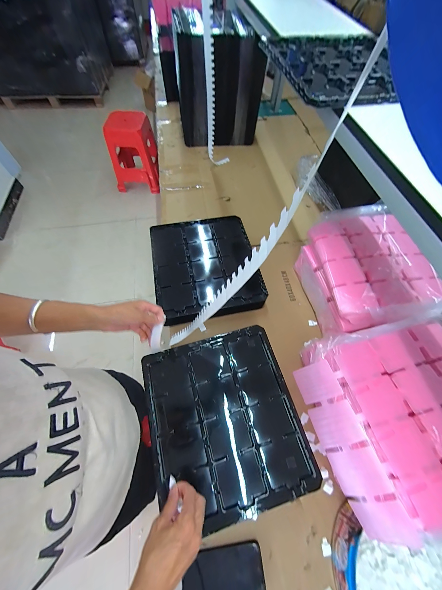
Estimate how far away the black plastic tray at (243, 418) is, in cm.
51.3
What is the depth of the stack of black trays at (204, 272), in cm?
76.3
